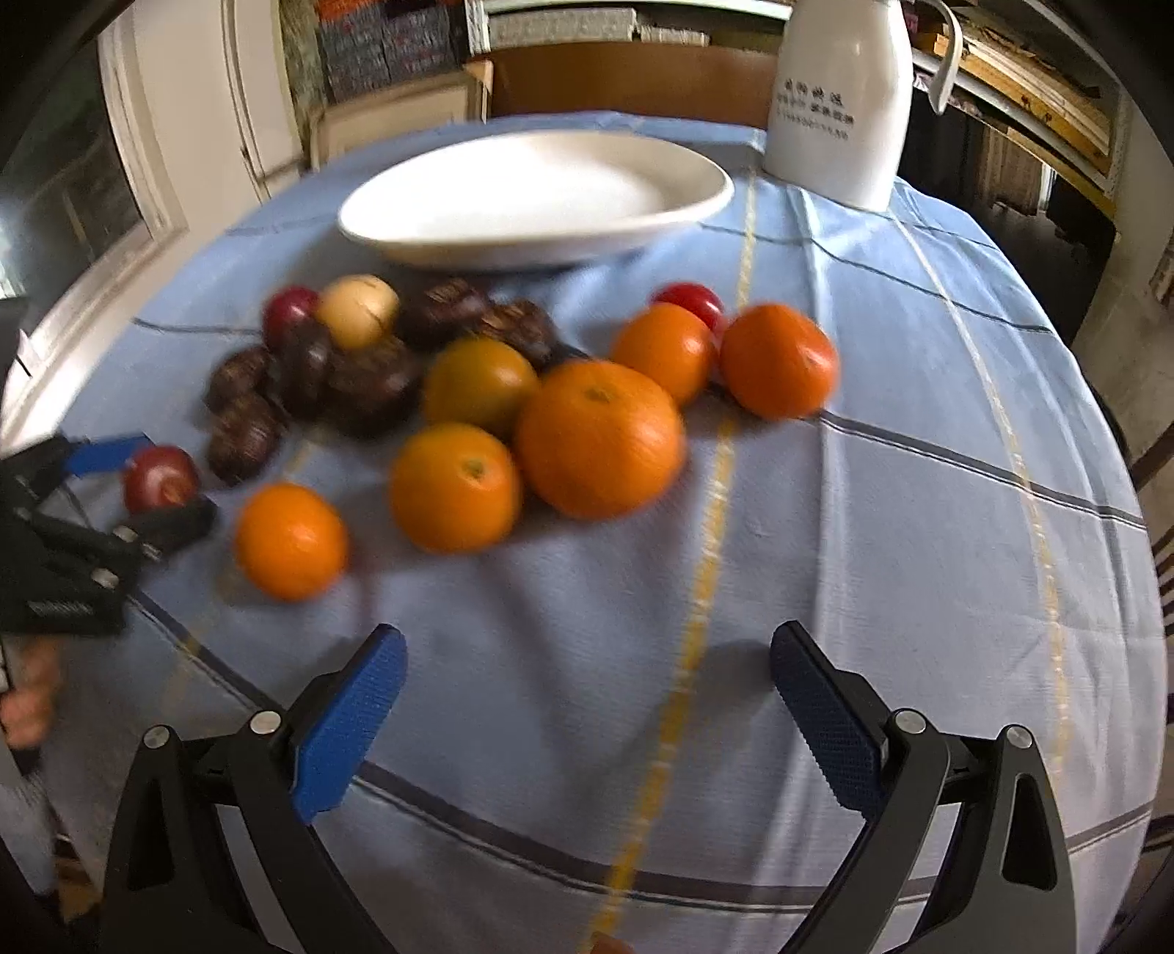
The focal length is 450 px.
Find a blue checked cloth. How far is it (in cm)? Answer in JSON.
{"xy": [881, 441], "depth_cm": 15.6}
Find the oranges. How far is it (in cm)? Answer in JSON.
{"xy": [599, 437], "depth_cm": 11.5}
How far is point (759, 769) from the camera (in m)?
0.096
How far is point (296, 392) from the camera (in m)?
0.155
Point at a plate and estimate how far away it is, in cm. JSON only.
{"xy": [536, 199], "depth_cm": 27.0}
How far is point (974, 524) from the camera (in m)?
0.133
